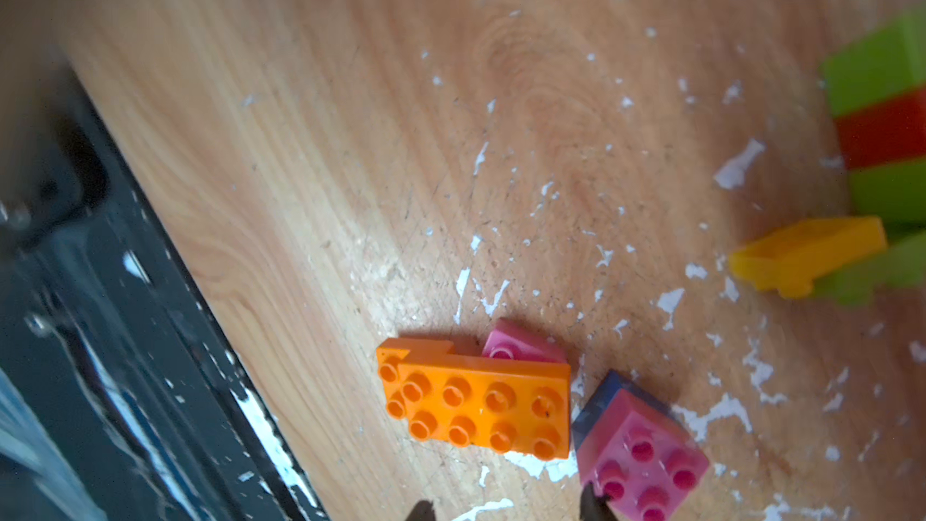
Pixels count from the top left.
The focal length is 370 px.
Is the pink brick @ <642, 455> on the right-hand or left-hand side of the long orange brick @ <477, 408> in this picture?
right

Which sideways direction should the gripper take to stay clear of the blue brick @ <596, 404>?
left

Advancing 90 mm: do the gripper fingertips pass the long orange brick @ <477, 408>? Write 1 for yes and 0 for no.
1

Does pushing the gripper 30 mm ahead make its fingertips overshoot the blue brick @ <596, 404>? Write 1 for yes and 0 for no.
0

